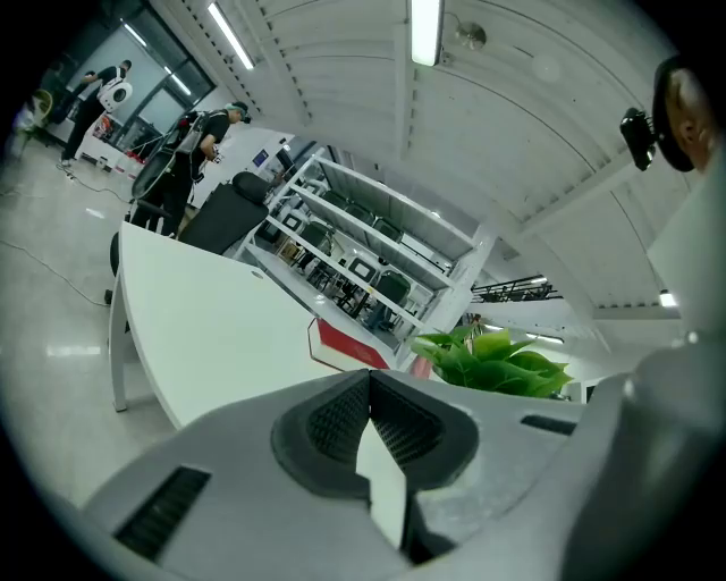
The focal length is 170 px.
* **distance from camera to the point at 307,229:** 1.62 m
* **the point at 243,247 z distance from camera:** 1.52 m
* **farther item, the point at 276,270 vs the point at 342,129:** The point at 342,129
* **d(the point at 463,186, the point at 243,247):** 2.74 m
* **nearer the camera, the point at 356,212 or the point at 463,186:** The point at 356,212
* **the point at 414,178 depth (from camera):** 2.05 m
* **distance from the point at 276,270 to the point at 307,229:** 0.51 m
